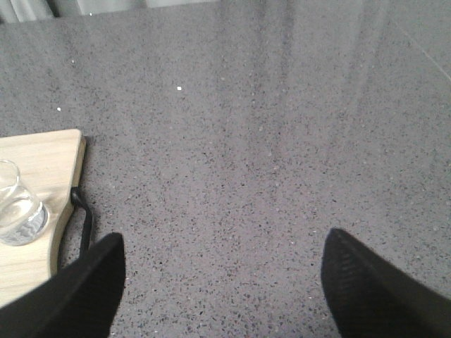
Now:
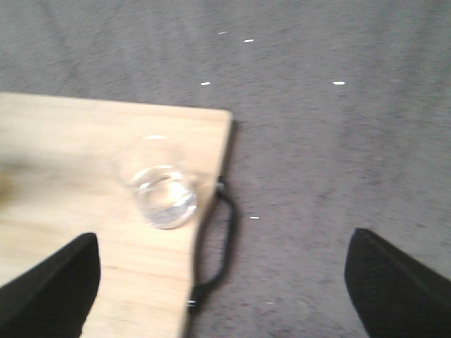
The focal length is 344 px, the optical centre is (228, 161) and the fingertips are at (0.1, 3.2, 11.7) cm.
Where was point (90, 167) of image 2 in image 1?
out of view
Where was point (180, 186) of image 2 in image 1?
[31, 203]
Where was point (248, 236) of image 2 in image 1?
[106, 231]
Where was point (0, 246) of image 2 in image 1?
out of view
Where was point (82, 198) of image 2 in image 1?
out of view
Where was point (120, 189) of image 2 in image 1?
out of view
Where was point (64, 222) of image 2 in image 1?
out of view
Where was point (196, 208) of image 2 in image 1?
[50, 220]
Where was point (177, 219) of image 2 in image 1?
[31, 233]
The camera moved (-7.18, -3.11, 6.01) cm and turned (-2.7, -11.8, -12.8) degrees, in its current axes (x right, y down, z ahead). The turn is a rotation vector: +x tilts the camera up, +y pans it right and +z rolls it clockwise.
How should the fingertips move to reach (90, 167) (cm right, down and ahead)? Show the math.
Match in image 1: out of view, so can't triangulate
Depth by eye ≈ 31.5 cm
Right of the camera = (x - centre x) * depth / focal length = (90 - 228) * 31.5 / 344 = -12.6 cm
Down from the camera = (y - centre y) * depth / focal length = (167 - 161) * 31.5 / 344 = 0.5 cm
Offset = (right, down, depth) - fingertips = (-12.6, 0.5, 31.5) - (0.1, 3.2, 11.7) = (-12.7, -2.7, 19.8) cm
Would closing now pinch that exact spot? no
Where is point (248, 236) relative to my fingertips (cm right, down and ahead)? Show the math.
Match in image 1: (106, 231)
Lens distortion: small
Without the rotation = (106, 231) rotated by (2.7, 11.8, 12.8) degrees = (172, 192)
Shift in x = 172 - 248 = -76 px
Pixels from centre = 172 - 228 = -56 px
Depth = (focal length * move right - pixels from centre * move ahead) / shift = (344 * (-7.18) - (-56) * 6.01) / (-76) = (-2469.92 - (-336.56)) / (-76) = -2133.36 / (-76) = 28.1 cm
Right of the camera = (x - centre x) * depth / focal length = (248 - 228) * 28.1 / 344 = 1.6 cm
Down from the camera = (y - centre y) * depth / focal length = (236 - 161) * 28.1 / 344 = 6.1 cm
Offset = (right, down, depth) - fingertips = (1.6, 6.1, 28.1) - (0.1, 3.2, 11.7) = (1.5, 2.9, 16.4) cm
Would closing now pinch that exact spot? no
